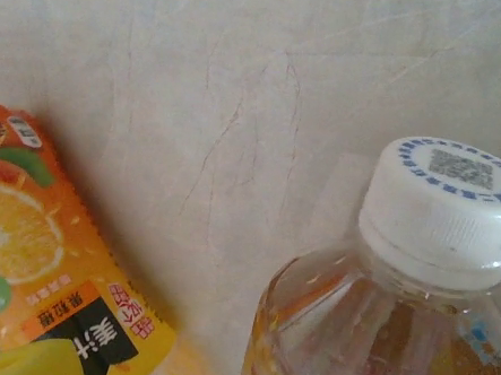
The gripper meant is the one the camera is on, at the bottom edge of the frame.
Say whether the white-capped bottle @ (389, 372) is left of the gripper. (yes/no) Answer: No.
